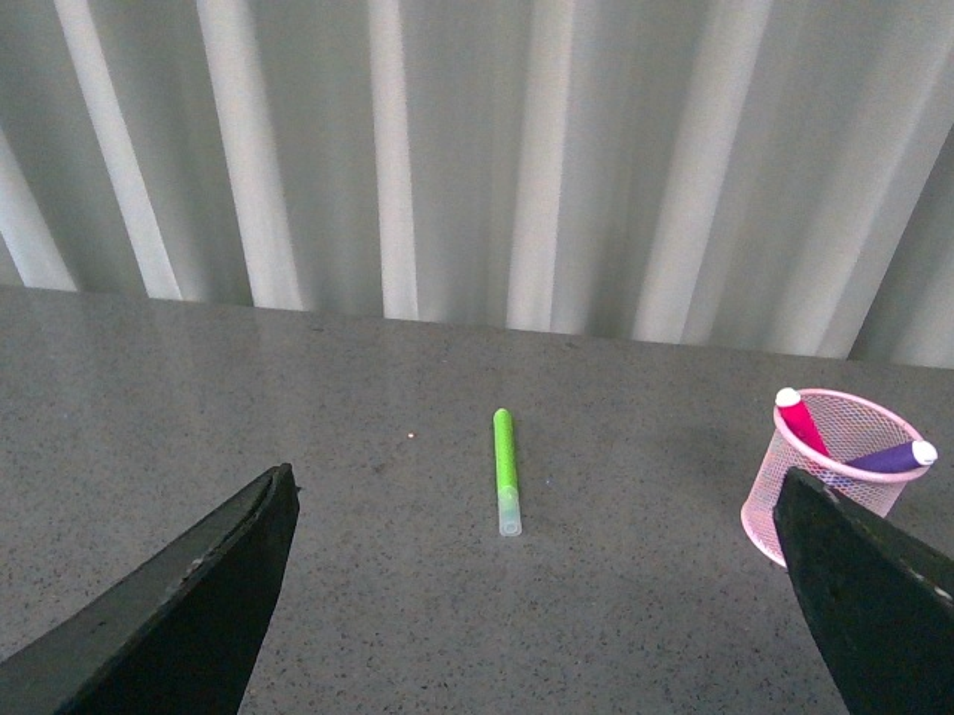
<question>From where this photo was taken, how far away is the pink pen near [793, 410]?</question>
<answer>394 millimeters.</answer>
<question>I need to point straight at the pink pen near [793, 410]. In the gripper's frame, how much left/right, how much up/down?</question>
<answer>203 millimeters to the right and 153 millimeters down.</answer>
